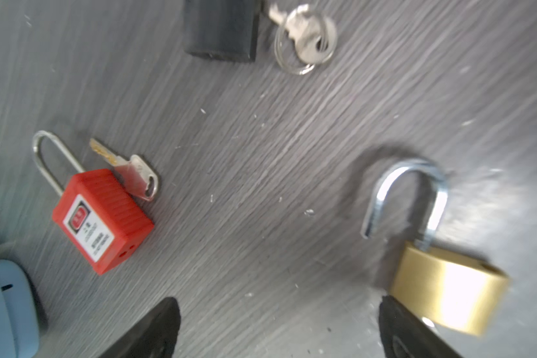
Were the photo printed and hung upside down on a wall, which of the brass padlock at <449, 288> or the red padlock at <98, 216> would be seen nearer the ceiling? the brass padlock
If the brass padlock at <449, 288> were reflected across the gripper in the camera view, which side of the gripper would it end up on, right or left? left
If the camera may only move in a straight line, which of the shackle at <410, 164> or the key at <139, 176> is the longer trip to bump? the key
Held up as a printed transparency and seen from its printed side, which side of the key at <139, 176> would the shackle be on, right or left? right
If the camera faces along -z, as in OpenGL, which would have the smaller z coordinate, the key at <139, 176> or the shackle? the key
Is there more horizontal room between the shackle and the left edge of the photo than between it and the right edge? yes
